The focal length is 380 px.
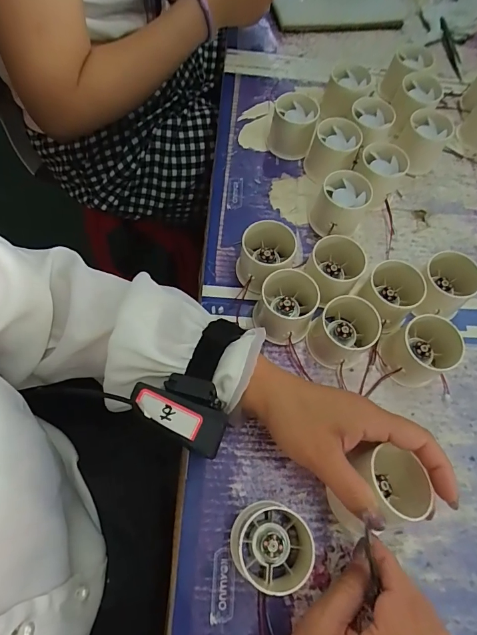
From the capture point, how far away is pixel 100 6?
449 mm

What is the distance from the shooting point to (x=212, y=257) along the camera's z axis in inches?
15.67

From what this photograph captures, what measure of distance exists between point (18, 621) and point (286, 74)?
24.66 inches

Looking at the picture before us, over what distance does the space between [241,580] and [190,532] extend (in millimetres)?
51

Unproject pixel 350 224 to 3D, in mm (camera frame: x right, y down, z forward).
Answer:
(118, -98, 397)

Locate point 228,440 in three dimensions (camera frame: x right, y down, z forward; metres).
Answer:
(-0.009, 0.106, 0.325)

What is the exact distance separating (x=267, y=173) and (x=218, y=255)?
0.131 m

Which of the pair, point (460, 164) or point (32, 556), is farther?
point (460, 164)

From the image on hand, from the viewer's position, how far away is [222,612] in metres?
0.278

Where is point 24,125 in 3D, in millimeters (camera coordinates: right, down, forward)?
(-345, -310, 610)

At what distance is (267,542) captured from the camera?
0.885 feet

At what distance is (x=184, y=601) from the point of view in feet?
0.915

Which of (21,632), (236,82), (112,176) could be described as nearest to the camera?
(21,632)

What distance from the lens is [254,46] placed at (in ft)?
1.773

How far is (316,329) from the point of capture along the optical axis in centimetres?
35.6

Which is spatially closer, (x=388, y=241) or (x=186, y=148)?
(x=388, y=241)

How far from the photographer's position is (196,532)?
297 millimetres

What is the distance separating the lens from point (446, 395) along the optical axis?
35.0 cm

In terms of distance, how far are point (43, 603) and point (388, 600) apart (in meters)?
0.201

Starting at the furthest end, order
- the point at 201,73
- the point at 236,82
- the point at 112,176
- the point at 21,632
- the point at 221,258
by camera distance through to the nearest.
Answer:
the point at 201,73 → the point at 112,176 → the point at 236,82 → the point at 221,258 → the point at 21,632

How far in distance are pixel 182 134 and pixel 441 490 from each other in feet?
1.855

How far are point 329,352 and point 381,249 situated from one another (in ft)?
0.503
